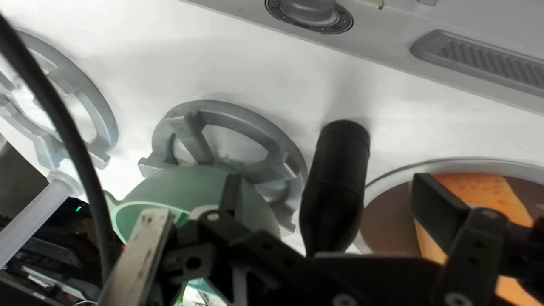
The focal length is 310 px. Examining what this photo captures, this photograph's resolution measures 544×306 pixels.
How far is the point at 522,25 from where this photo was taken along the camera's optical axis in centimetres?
25.4

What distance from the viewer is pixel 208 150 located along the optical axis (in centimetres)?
22.6

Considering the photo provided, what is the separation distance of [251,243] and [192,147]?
0.141 m

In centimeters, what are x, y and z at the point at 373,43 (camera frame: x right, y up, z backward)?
(5.9, 6.3, -17.9)

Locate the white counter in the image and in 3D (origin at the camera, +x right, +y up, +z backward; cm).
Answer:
(255, 72), at (-1.0, 5.0, -19.1)

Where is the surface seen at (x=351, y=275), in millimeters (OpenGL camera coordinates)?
(22, -34, -87)

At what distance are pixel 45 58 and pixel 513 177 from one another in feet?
1.055

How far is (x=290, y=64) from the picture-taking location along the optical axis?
181 mm

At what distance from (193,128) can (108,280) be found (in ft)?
0.447

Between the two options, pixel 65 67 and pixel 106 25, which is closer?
pixel 106 25

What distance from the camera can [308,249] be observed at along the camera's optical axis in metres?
0.149

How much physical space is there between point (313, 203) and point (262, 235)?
64 mm

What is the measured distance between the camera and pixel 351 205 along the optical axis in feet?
0.506

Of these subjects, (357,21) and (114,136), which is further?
(114,136)

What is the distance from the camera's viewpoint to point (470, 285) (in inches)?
2.89

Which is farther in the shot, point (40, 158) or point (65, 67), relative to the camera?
point (40, 158)

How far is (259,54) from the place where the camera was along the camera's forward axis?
18.2cm

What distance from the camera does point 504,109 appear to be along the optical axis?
0.161 m
